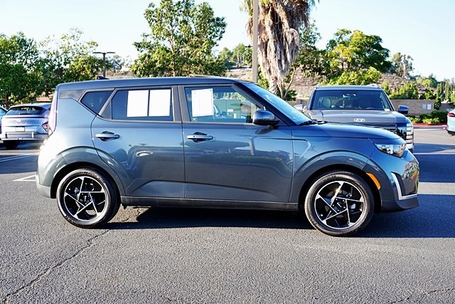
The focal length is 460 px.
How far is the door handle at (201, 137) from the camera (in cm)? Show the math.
Endpoints: (186, 137), (213, 137)
Real span ≈ 26.6 cm
Apparent span = 213 − 186 = 27 px
Distance from the camera = focal length × real span / apparent span = 460 × 26.6 / 27 = 453.2 cm
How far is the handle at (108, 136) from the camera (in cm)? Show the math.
Endpoints: (95, 137), (118, 134)
Real span ≈ 23.3 cm
Apparent span = √((118 − 95)² + (137 − 134)²) = 23 px
Distance from the camera = focal length × real span / apparent span = 460 × 23.3 / 23 = 466.0 cm
